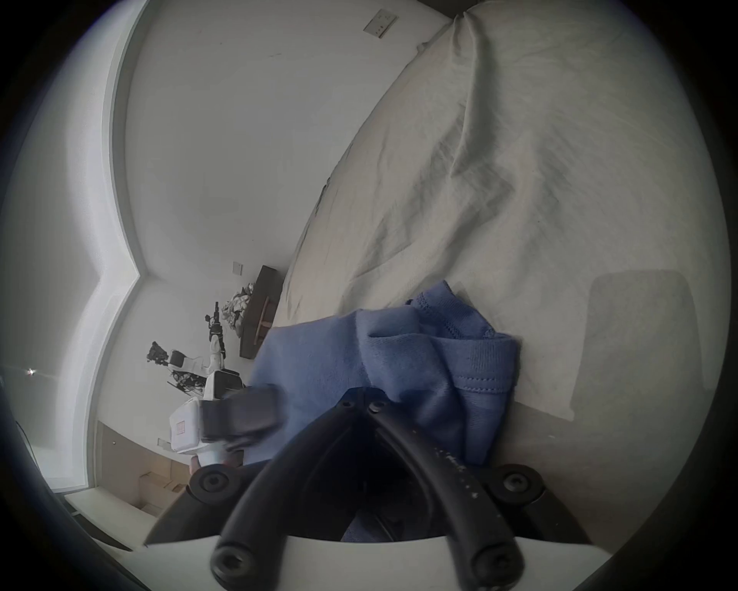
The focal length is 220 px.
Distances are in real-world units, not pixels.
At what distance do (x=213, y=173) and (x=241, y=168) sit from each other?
243mm

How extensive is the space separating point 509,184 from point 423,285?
74 mm

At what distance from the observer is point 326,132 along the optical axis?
993mm

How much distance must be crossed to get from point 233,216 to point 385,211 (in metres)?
1.673

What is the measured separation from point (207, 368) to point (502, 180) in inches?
72.02

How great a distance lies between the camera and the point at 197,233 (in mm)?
1477

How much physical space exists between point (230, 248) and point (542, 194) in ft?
6.841

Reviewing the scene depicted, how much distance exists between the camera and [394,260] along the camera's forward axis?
6.34 inches

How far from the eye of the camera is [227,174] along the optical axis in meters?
1.124

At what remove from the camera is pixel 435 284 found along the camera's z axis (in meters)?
0.106

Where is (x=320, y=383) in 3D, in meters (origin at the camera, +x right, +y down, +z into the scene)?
(-0.030, 0.053, 0.125)

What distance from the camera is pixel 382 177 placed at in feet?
0.892

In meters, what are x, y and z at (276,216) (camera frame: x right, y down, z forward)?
(-0.681, -0.585, 1.437)

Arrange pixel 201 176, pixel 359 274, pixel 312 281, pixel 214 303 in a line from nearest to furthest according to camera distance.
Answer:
pixel 359 274
pixel 312 281
pixel 201 176
pixel 214 303

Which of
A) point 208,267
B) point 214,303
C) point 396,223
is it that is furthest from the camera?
point 214,303

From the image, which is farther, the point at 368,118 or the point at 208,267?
the point at 208,267

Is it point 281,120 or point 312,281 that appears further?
point 281,120

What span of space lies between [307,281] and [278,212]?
3.815ft

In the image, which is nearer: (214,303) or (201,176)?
(201,176)

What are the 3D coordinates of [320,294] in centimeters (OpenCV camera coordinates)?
(-8.0, -0.3, 35.2)

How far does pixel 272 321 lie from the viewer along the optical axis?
168.3cm

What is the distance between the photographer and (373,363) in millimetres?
103

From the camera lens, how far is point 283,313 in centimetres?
87.9
